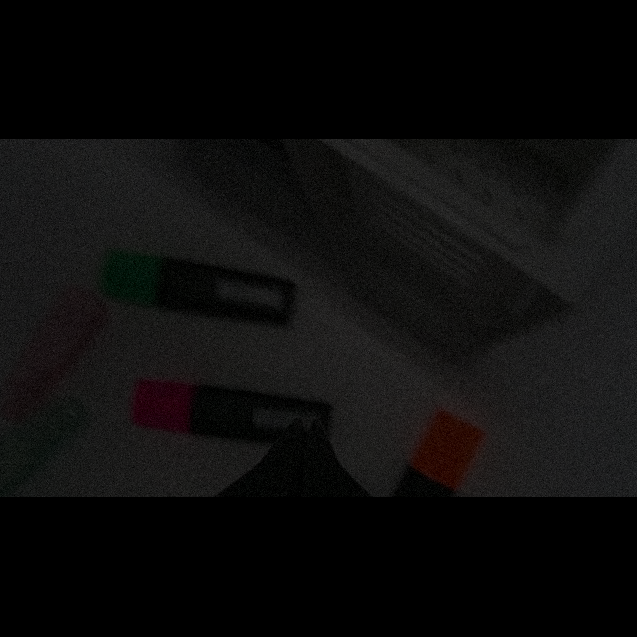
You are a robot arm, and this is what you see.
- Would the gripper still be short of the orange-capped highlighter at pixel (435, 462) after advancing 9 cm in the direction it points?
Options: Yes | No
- No
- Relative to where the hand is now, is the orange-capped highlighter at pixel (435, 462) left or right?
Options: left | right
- right
